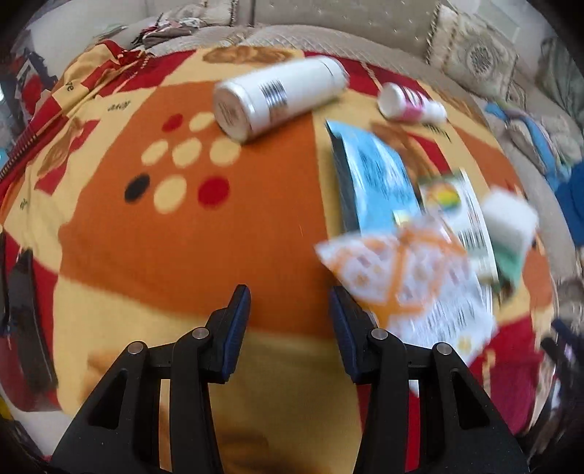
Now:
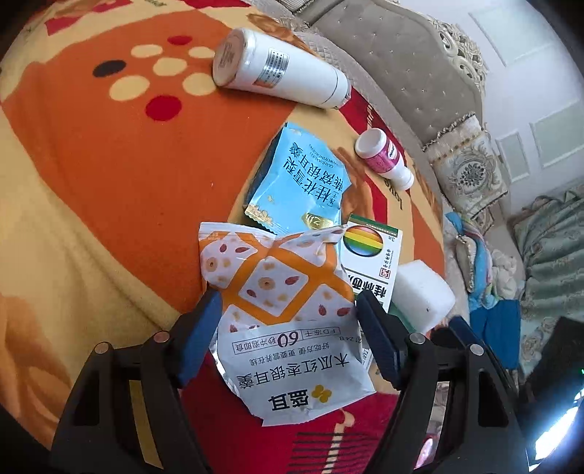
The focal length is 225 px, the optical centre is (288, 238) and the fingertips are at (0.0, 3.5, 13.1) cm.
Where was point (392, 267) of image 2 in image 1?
[476, 211]
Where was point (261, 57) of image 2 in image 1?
[258, 96]
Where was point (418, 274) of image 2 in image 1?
[499, 206]
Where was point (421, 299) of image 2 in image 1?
[510, 228]
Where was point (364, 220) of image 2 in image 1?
[431, 178]
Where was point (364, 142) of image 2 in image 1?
[387, 106]
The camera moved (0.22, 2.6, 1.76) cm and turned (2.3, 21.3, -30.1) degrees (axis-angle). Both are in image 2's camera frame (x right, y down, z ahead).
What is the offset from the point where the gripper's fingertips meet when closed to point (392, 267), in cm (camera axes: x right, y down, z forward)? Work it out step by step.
Same point in image 1: (476, 211)
Lens distortion: too large to triangulate
Depth by eye ~ 15.4 cm
Right of the camera ~ 7.7 cm
Down from the camera ~ 2.2 cm
From the fingertips = (right, down, depth) - fingertips = (7.7, 2.2, 15.4) - (0.0, 3.5, 13.1) = (7.7, -1.3, 2.3) cm
Between the fingers? no
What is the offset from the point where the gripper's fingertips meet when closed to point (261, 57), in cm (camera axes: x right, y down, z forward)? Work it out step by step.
Same point in image 1: (258, 96)
Lens distortion: too large to triangulate
Depth by eye ~ 14.4 cm
Right of the camera ~ -2.3 cm
Down from the camera ~ -15.3 cm
From the fingertips = (right, down, depth) - fingertips = (-2.3, -15.3, 14.4) - (0.0, 3.5, 13.1) = (-2.3, -18.8, 1.3) cm
Between the fingers? no
